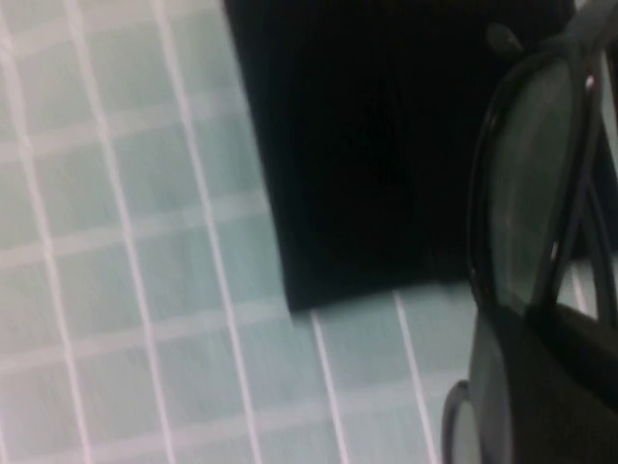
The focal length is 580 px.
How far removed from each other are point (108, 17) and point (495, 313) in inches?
10.69

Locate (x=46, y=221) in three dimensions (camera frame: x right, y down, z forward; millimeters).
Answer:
(-132, -12, 301)

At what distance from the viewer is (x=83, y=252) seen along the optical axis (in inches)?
11.77

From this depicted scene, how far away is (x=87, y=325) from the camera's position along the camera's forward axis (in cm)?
29.7

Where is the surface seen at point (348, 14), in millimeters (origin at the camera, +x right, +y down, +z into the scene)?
(19, -106, 271)

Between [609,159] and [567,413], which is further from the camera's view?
[609,159]

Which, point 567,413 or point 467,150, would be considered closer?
point 567,413

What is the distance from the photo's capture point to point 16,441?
0.294 meters

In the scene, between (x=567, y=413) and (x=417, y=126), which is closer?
(x=567, y=413)

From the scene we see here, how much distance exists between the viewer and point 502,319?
0.352 ft

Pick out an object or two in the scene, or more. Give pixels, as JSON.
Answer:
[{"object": "tinted lens", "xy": [525, 204]}]

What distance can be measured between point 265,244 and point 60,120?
0.405 ft

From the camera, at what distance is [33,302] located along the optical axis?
0.980 ft

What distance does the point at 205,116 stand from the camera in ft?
0.987

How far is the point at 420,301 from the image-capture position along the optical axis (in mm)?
290

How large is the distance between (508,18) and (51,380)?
283mm

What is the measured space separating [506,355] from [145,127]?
253 mm

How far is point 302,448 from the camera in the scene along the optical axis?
28.8 centimetres
